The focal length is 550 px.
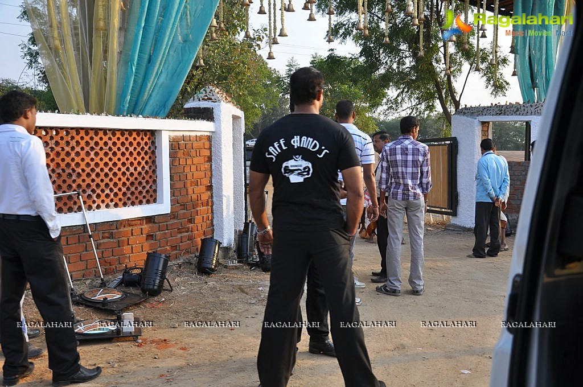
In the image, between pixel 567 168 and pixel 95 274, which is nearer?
pixel 567 168

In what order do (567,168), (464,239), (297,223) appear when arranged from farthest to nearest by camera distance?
(464,239), (297,223), (567,168)

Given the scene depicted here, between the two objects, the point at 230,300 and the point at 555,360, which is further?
the point at 230,300

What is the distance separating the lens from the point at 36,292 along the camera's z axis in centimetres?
370

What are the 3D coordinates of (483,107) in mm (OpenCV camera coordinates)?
(3792, -1707, 10875)

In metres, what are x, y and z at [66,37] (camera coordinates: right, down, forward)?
(-2.69, -1.87, 6.59)

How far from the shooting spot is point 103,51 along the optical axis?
6848 millimetres

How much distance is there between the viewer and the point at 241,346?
15.2ft

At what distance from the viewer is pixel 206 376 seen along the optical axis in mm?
4004

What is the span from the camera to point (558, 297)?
65.3 inches

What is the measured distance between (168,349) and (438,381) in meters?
2.16

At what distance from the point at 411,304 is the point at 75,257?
3569mm

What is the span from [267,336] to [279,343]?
0.08 meters

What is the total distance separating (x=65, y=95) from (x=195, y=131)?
1.66m

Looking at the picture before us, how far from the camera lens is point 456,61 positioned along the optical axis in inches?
685

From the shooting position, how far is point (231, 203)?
8.02 m

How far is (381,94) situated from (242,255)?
11.6 metres

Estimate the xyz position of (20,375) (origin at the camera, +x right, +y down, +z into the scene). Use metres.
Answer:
(-1.90, 1.28, 3.86)

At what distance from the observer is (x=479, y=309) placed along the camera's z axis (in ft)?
18.8

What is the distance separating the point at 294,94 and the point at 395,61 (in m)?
14.8

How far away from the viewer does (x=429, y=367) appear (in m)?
4.17

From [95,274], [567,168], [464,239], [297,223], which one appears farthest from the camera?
[464,239]
